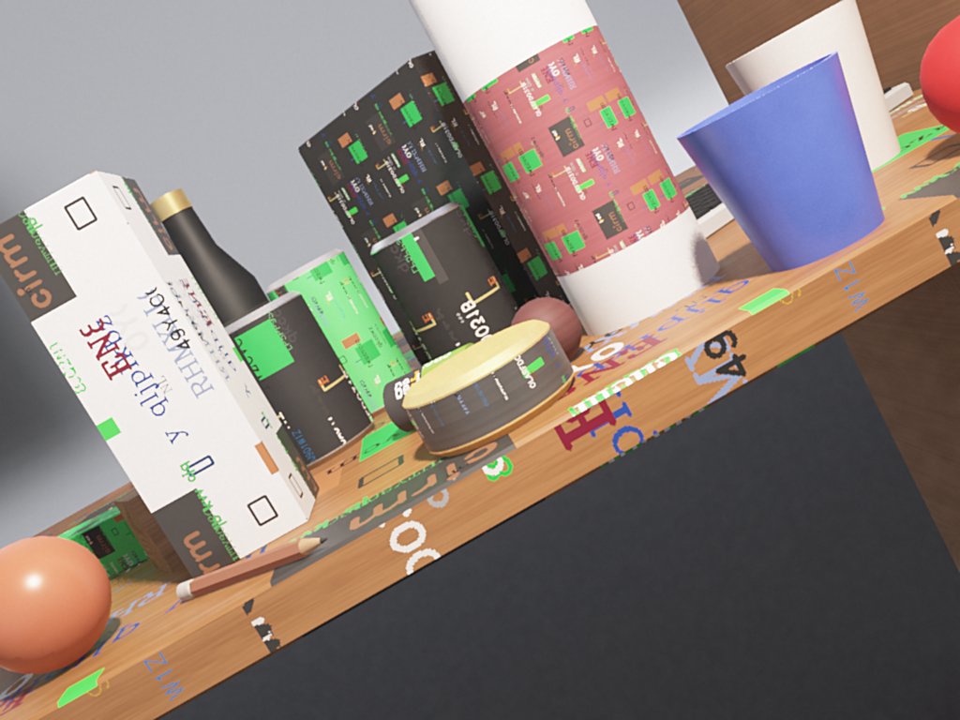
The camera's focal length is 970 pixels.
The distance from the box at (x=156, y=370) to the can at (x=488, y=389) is 172 mm.
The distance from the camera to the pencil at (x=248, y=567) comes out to 454 mm.
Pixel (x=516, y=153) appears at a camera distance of 540 mm.
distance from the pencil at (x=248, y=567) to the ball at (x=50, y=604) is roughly 97 mm
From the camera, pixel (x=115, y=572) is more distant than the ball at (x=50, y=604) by 206 mm.
